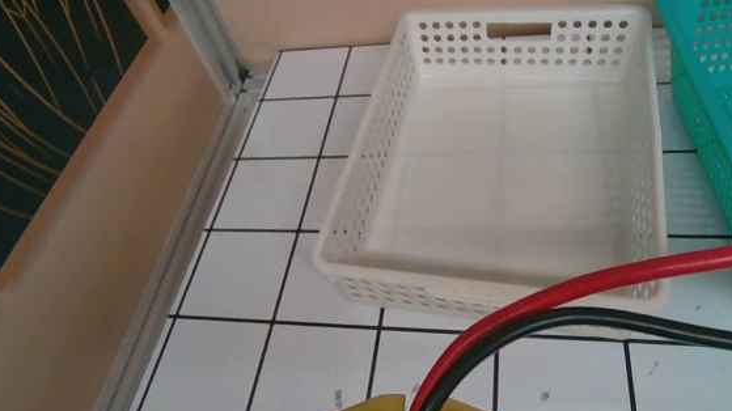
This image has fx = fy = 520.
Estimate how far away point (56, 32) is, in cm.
46.1
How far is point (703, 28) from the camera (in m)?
0.501
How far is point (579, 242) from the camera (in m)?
0.458
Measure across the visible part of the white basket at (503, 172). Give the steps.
Actual size ≈ 25.3 cm
Edge pixels: (346, 166), (660, 158)
Apparent size = √((660 - 346)² + (166 - 158)²) = 314 px
